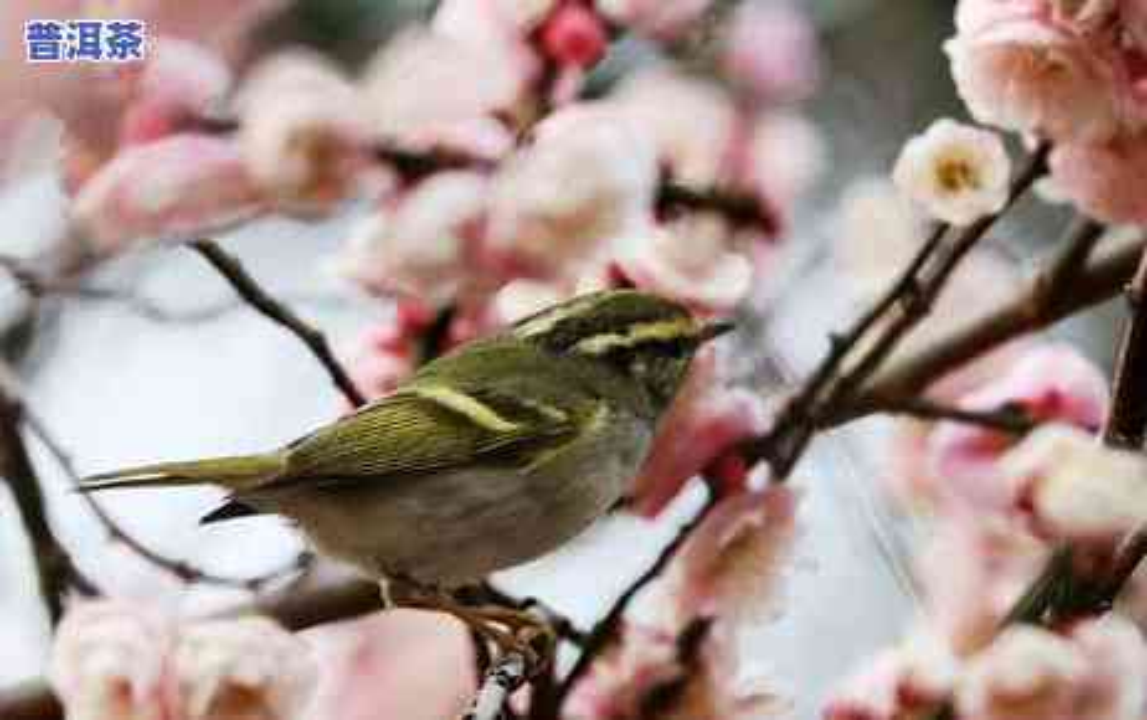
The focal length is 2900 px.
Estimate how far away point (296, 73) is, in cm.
41.3
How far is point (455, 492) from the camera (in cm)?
39.6
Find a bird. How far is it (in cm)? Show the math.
Location: (472, 453)
Endpoints: (80, 487), (731, 328)
Size in pixels = sqrt((731 - 80)^2 + (487 - 328)^2) = 670 px
Actual size: about 9.2 cm
Distance from the camera = focal length * actual size / size in pixels = 2900 * 9.2 / 670 = 39.8 cm
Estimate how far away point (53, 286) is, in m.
0.43
